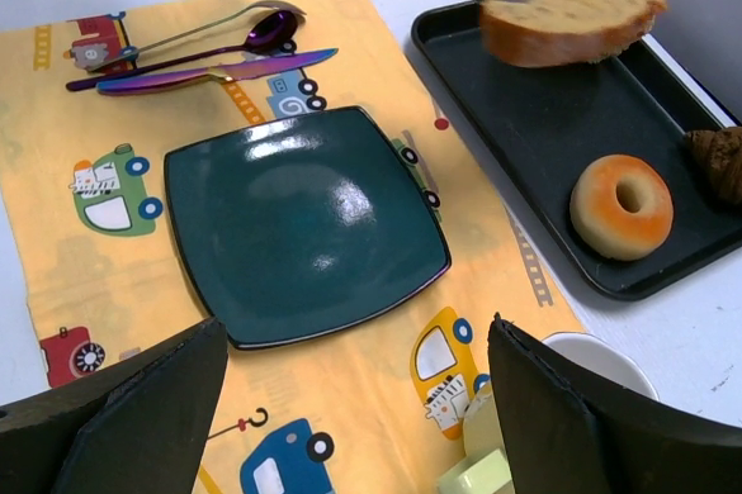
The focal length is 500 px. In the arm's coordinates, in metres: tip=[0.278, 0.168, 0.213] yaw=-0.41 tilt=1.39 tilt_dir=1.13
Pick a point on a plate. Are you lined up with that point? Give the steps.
Plate: pixel (306, 227)
Going straight down, the gripper lands at: (319, 443)
Offset right in the picture ≈ -0.021 m
Offset up in the picture ≈ 0.150 m
Picture right, in the arm's axes = (cos(yaw), sin(yaw)) = (cos(-0.41), sin(-0.41)) = (0.917, -0.399)
Picture up, in the arm's axes = (-sin(yaw), cos(yaw)) = (0.399, 0.917)
Move = offset right × picture right + offset up × picture up = -0.021 × (0.917, -0.399) + 0.150 × (0.399, 0.917) = (0.041, 0.146) m
New position = tip + move = (0.278, 0.168) + (0.041, 0.146) = (0.319, 0.314) m
Length of the move = √(0.041² + 0.146²) = 0.152 m
Lined up (within 0.02 m)? 0.152 ≥ 0.02, so no
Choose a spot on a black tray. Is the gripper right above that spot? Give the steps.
Black tray: pixel (548, 122)
Going straight down, the gripper lands at: (319, 443)
Offset right in the picture ≈ 0.200 m
Offset up in the picture ≈ 0.303 m
Picture right, in the arm's axes = (cos(yaw), sin(yaw)) = (cos(-0.41), sin(-0.41)) = (0.917, -0.399)
Picture up, in the arm's axes = (-sin(yaw), cos(yaw)) = (0.399, 0.917)
Move = offset right × picture right + offset up × picture up = 0.200 × (0.917, -0.399) + 0.303 × (0.399, 0.917) = (0.304, 0.198) m
New position = tip + move = (0.278, 0.168) + (0.304, 0.198) = (0.582, 0.366) m
Length of the move = √(0.304² + 0.198²) = 0.363 m
Lined up (within 0.02 m)? 0.363 ≥ 0.02, so no
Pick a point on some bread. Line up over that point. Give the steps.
Bread: pixel (587, 12)
Going straight down, the gripper lands at: (319, 443)
Offset right in the picture ≈ 0.130 m
Offset up in the picture ≈ 0.213 m
Picture right, in the arm's axes = (cos(yaw), sin(yaw)) = (cos(-0.41), sin(-0.41)) = (0.917, -0.399)
Picture up, in the arm's axes = (-sin(yaw), cos(yaw)) = (0.399, 0.917)
Move = offset right × picture right + offset up × picture up = 0.130 × (0.917, -0.399) + 0.213 × (0.399, 0.917) = (0.204, 0.143) m
New position = tip + move = (0.278, 0.168) + (0.204, 0.143) = (0.482, 0.311) m
Length of the move = √(0.204² + 0.143²) = 0.249 m
Lined up to begin with (within 0.02 m)? 0.249 ≥ 0.02, so no
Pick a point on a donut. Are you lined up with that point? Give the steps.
Donut: pixel (622, 208)
Going straight down, the gripper lands at: (319, 443)
Offset right in the picture ≈ 0.227 m
Offset up in the picture ≈ 0.182 m
Picture right, in the arm's axes = (cos(yaw), sin(yaw)) = (cos(-0.41), sin(-0.41)) = (0.917, -0.399)
Picture up, in the arm's axes = (-sin(yaw), cos(yaw)) = (0.399, 0.917)
Move = offset right × picture right + offset up × picture up = 0.227 × (0.917, -0.399) + 0.182 × (0.399, 0.917) = (0.281, 0.076) m
New position = tip + move = (0.278, 0.168) + (0.281, 0.076) = (0.559, 0.244) m
Length of the move = √(0.281² + 0.076²) = 0.291 m
Lined up (within 0.02 m)? 0.291 ≥ 0.02, so no
